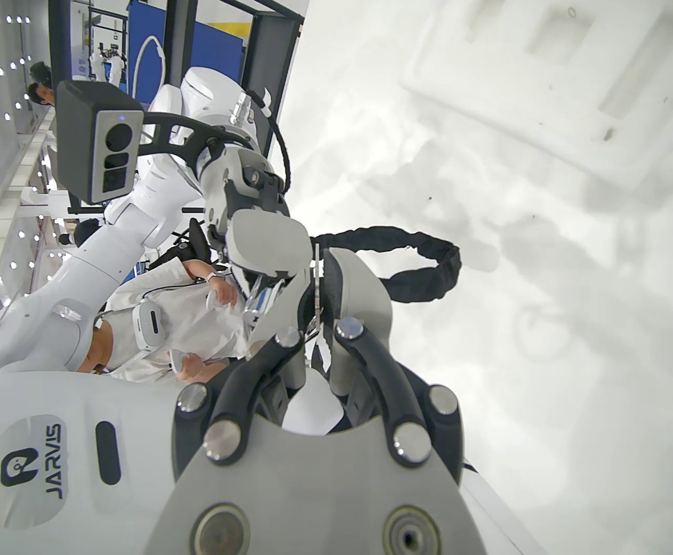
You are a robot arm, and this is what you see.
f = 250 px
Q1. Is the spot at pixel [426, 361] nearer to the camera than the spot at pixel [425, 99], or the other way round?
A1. Comparing the spot at pixel [425, 99] and the spot at pixel [426, 361], the smaller distance from the camera belongs to the spot at pixel [425, 99].

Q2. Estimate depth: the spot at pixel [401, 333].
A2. In camera coordinates, the spot at pixel [401, 333] has a depth of 45 centimetres.

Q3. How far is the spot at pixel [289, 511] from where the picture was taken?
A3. The depth of the spot at pixel [289, 511] is 5 centimetres.

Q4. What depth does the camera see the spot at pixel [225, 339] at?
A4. Relative to the camera, the spot at pixel [225, 339] sits at a depth of 90 centimetres.

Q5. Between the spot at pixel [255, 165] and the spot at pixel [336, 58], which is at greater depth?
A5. Out of the spot at pixel [255, 165] and the spot at pixel [336, 58], the one further from the camera is the spot at pixel [336, 58].

